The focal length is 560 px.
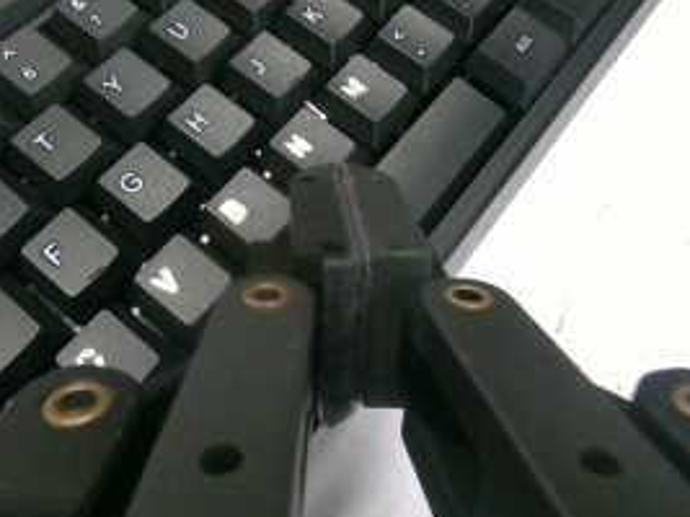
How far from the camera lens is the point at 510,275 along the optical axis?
0.131m

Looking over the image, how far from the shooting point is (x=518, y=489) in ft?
0.186

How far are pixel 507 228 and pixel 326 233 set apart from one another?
6.4 cm

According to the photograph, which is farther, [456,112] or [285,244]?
[456,112]

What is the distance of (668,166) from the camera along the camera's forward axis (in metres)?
0.148

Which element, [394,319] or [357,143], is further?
[357,143]

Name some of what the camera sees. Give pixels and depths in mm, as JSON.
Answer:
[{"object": "space bar", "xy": [440, 138], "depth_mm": 121}]

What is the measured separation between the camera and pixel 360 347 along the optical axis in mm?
87

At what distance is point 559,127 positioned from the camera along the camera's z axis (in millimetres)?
148

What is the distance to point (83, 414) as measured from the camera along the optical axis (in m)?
0.059

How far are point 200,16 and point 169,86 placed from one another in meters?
0.019

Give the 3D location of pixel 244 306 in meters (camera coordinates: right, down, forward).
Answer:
(-0.014, 0.006, 0.075)

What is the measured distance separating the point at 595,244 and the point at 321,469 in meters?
0.082

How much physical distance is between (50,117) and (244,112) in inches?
1.51

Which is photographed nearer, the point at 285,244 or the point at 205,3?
the point at 285,244

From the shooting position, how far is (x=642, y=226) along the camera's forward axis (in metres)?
0.140

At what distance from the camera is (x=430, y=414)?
80mm

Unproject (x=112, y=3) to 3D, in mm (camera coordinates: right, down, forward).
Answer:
(-51, -56, 119)
